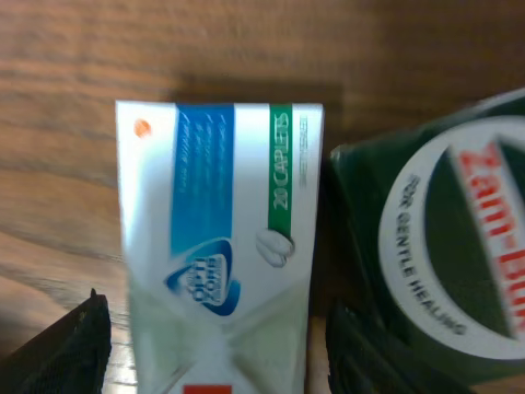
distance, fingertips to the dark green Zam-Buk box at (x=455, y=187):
7 centimeters
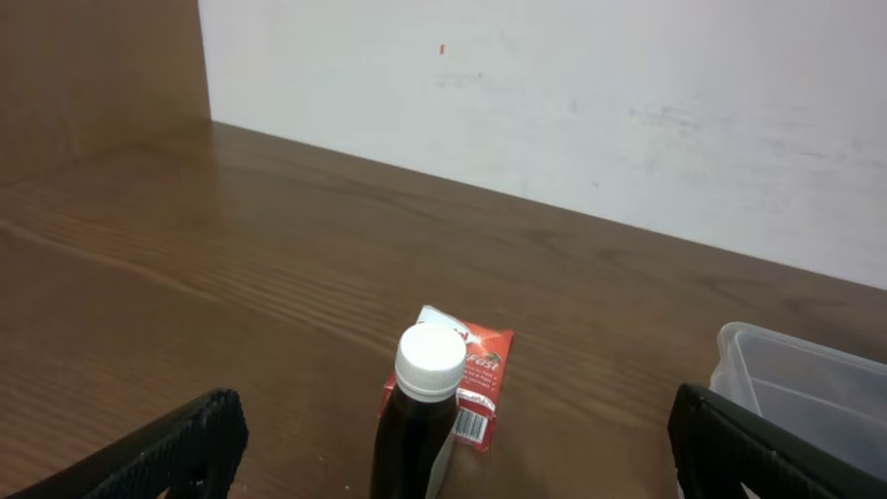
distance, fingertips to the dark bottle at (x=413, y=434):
11 centimeters
